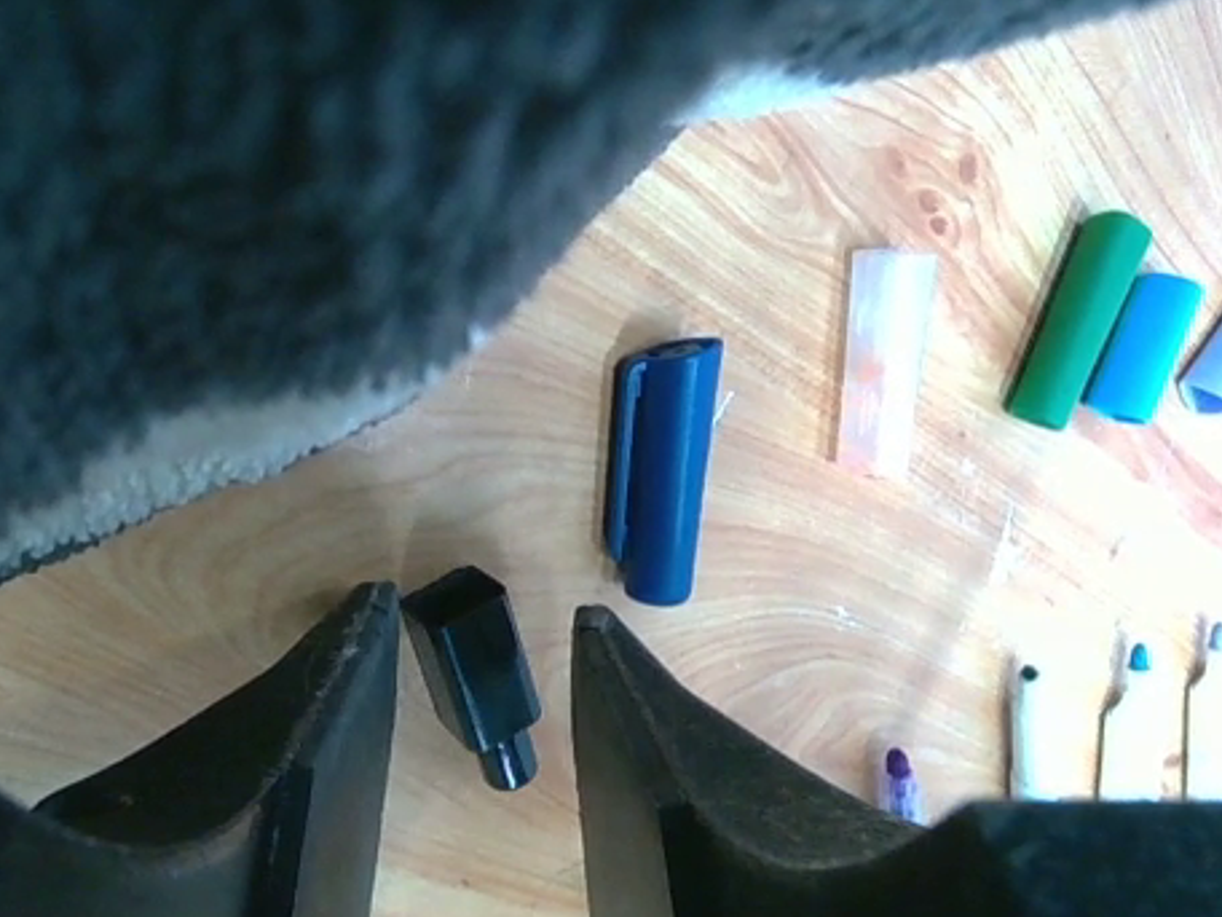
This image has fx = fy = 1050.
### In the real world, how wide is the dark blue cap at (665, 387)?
14 mm

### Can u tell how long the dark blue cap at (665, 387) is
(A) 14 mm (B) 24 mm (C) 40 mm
C

